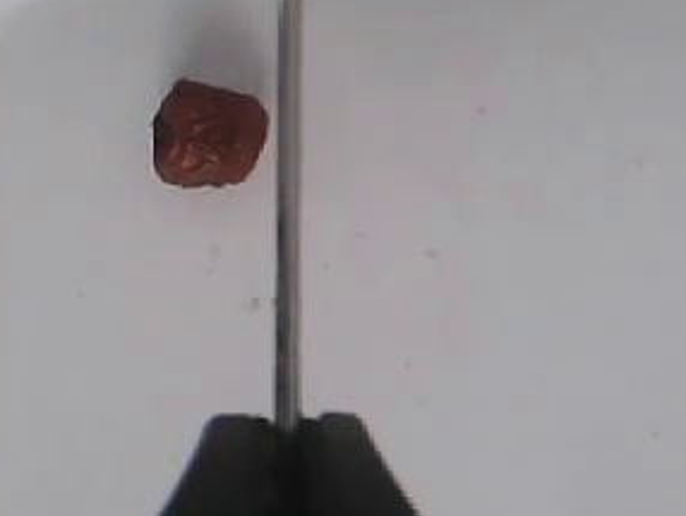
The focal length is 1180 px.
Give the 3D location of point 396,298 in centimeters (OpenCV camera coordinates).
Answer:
(1.1, 0.8, 24.2)

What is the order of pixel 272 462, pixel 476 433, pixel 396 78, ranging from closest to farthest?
1. pixel 272 462
2. pixel 476 433
3. pixel 396 78

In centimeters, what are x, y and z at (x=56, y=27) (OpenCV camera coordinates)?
(-6.9, -5.5, 27.7)

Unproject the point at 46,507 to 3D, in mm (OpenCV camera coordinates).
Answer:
(-60, 50, 241)

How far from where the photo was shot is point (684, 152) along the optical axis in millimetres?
242

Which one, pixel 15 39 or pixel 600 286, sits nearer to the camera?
pixel 600 286

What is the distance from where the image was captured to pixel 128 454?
0.241 metres

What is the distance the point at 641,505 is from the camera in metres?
0.223

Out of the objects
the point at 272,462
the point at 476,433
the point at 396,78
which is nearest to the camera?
the point at 272,462

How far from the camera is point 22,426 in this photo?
247mm

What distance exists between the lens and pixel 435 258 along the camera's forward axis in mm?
244

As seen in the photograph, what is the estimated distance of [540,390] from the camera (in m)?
0.232

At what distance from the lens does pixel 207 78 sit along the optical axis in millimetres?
266

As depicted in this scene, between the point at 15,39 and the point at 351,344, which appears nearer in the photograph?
the point at 351,344

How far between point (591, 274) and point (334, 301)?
0.051 meters

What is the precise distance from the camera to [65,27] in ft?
0.906

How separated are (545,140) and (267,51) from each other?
0.065m

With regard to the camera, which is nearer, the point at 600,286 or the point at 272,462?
the point at 272,462

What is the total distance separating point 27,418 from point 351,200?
0.269 ft

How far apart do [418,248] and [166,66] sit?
0.074m

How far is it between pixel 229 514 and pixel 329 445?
1.6cm

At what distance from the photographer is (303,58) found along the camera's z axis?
0.862ft

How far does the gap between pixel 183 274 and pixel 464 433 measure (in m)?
0.067
